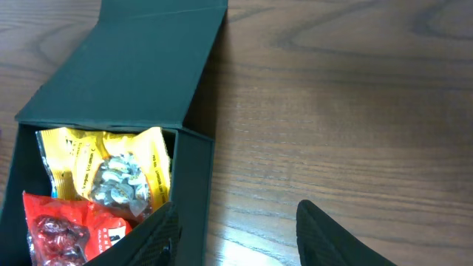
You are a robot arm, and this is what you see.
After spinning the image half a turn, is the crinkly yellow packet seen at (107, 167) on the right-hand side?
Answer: Yes
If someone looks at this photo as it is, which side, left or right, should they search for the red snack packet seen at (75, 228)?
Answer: Left
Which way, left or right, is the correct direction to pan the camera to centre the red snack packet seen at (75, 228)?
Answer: Left
